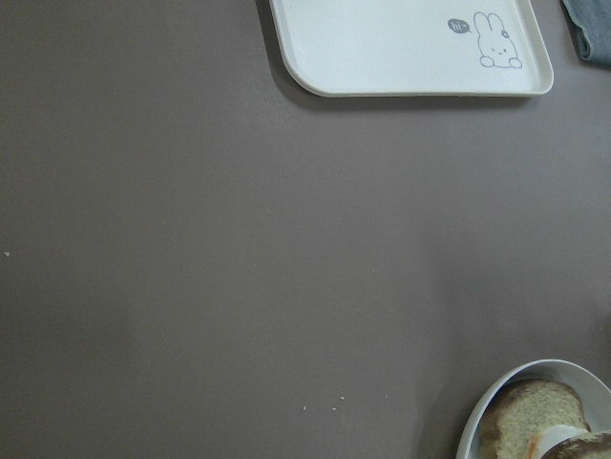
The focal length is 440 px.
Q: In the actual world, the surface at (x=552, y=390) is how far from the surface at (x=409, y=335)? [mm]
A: about 125 mm
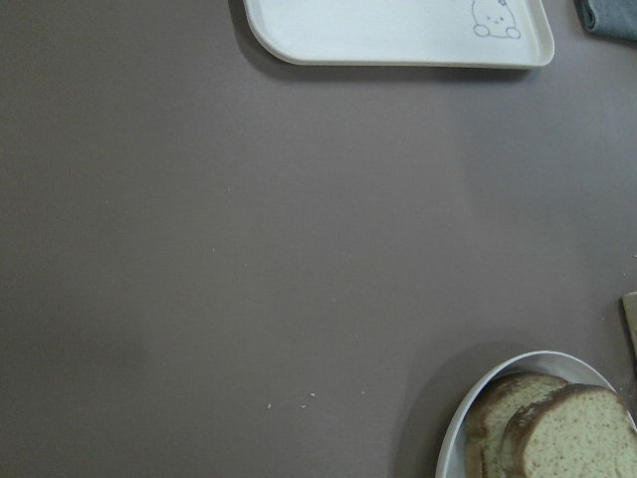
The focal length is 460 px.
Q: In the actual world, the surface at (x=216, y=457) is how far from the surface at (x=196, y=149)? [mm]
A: about 179 mm
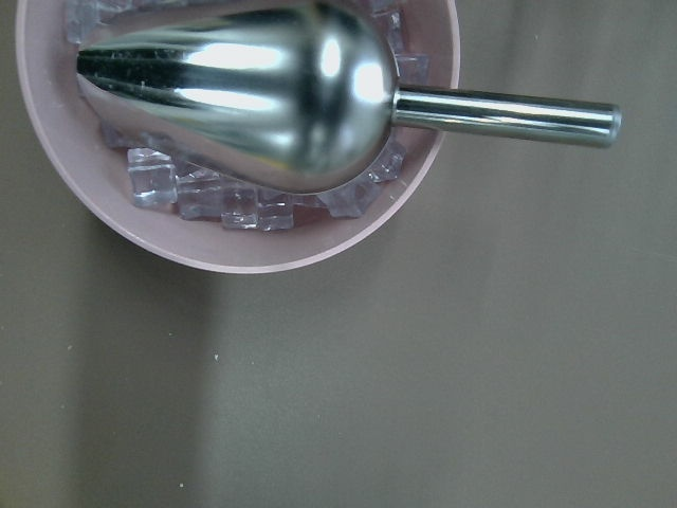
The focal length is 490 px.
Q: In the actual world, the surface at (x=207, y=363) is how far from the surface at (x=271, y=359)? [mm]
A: about 44 mm
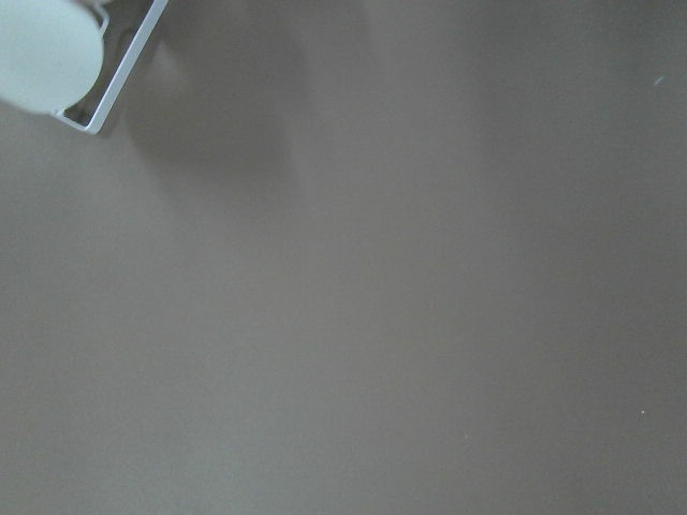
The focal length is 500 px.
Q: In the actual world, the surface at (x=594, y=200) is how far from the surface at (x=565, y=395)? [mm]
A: about 150 mm
